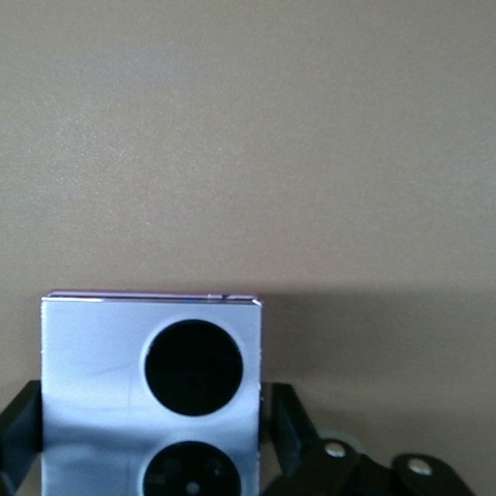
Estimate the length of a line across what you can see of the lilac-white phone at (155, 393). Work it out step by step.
Physical size ≈ 7.1 cm
Edges: (41, 393), (258, 393)
Size in pixels = 258 - 41 = 217 px
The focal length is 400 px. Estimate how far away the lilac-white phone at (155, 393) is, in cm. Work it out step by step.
Depth = focal length × physical size / size in pixels = 400 × 7.1 / 217 = 13.1 cm
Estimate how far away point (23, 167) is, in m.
0.150
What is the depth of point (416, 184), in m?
0.143
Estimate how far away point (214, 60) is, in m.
0.146
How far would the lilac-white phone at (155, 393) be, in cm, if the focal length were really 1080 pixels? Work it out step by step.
Depth = focal length × physical size / size in pixels = 1080 × 7.1 / 217 = 35.3 cm
